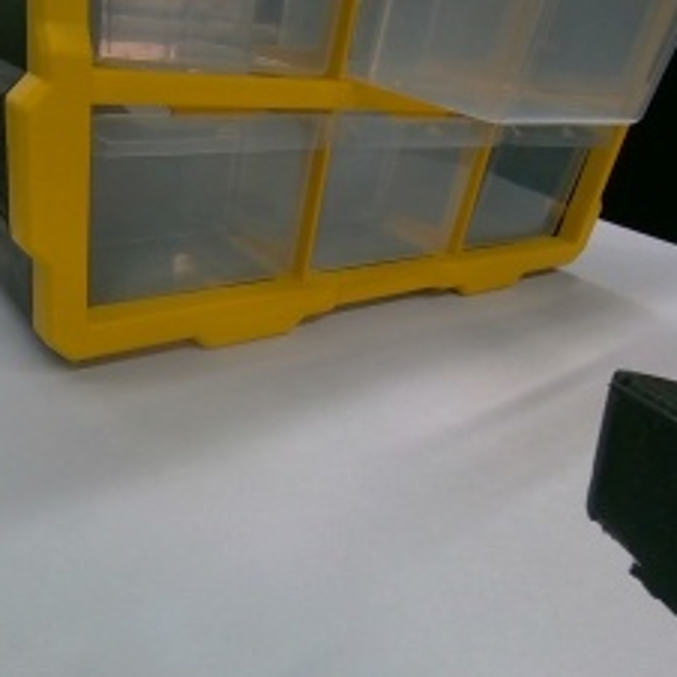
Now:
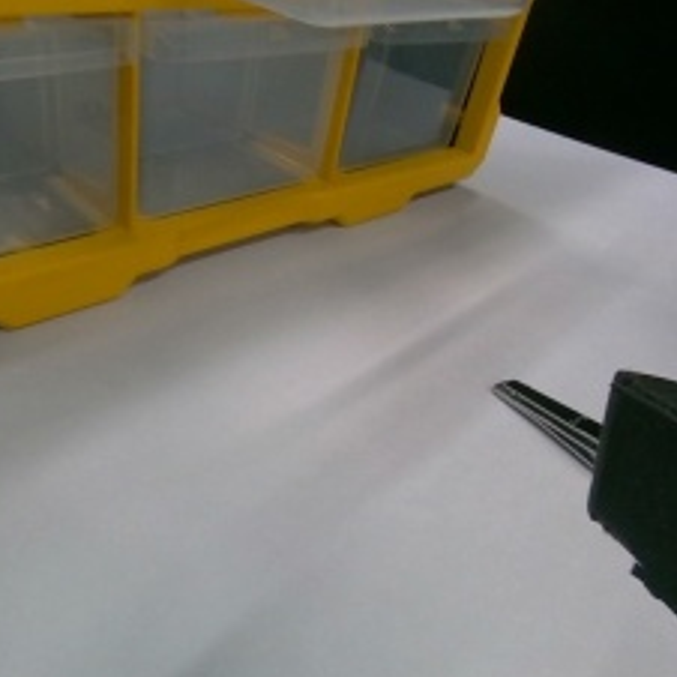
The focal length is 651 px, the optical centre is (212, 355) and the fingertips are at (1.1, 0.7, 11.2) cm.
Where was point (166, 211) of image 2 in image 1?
[327, 267]
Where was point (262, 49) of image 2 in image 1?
[421, 142]
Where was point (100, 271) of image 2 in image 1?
[279, 308]
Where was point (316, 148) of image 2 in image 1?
[445, 227]
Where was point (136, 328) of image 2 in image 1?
[305, 356]
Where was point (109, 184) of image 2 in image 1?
[290, 240]
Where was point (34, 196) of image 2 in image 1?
[226, 249]
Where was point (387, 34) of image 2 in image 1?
[514, 136]
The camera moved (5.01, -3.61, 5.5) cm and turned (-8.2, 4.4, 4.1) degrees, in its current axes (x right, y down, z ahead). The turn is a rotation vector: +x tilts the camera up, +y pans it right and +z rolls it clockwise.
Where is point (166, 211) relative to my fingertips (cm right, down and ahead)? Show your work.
Match in image 1: (327, 267)
Lens distortion: small
Corrected for the turn = (327, 267) rotated by (8.2, -4.4, -4.1) degrees = (269, 165)
Shift in x = 269 - 166 = 103 px
Pixels from centre = 269 - 212 = 57 px
Depth = (focal length · move right - pixels from centre · move ahead) / shift = (651 · 5.01 - 57 · 5.5) / 103 = (3261.51 - 313.5) / 103 = 2948.01 / 103 = 28.6 cm
Right of the camera = (x - centre x) · depth / focal length = (166 - 212) · 28.6 / 651 = -2.0 cm
Down from the camera = (y - centre y) · depth / focal length = (211 - 355) · 28.6 / 651 = -6.3 cm
Offset = (right, down, depth) - fingertips = (-2.0, -6.3, 28.6) - (1.1, 0.7, 11.2) = (-3.1, -7.0, 17.4) cm
If I closed now, would that point be between the fingertips? no
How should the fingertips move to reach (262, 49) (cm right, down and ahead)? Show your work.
Match in image 1: (421, 142)
Lens distortion: small
Corrected for the turn = (421, 142) rotated by (8.2, -4.4, -4.1) degrees = (358, 25)
Shift in x = 358 - 262 = 96 px
Pixels from centre = 358 - 212 = 146 px
Depth = (focal length · move right - pixels from centre · move ahead) / shift = (651 · 5.01 - 146 · 5.5) / 96 = (3261.51 - 803) / 96 = 2458.51 / 96 = 25.6 cm
Right of the camera = (x - centre x) · depth / focal length = (262 - 212) · 25.6 / 651 = 2.0 cm
Down from the camera = (y - centre y) · depth / focal length = (49 - 355) · 25.6 / 651 = -12.0 cm
Offset = (right, down, depth) - fingertips = (2.0, -12.0, 25.6) - (1.1, 0.7, 11.2) = (0.9, -12.7, 14.4) cm
If I closed now, would that point be between the fingertips? no
